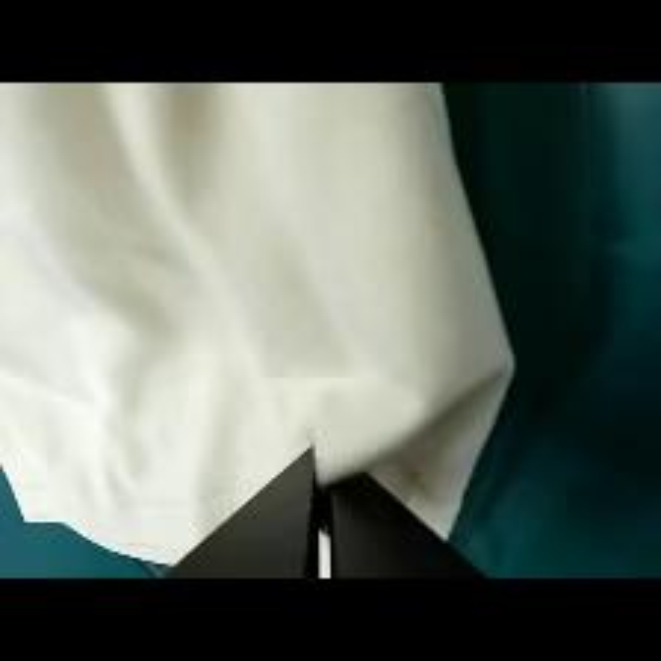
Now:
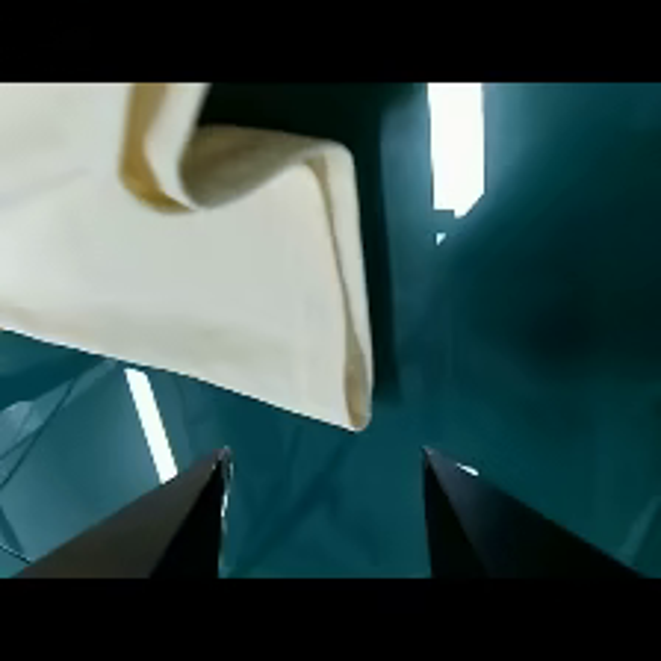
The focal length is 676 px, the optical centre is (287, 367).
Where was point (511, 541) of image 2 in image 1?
on the gripper
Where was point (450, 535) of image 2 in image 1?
on the gripper
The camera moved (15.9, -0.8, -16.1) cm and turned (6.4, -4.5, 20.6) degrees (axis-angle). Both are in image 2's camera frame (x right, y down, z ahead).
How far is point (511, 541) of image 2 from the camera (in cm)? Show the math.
Match in image 1: it moves with the camera, so can't triangulate
Depth by eye ≈ 11.9 cm
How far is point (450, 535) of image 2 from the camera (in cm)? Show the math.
Match in image 1: it moves with the camera, so can't triangulate
Depth by eye ≈ 15.1 cm
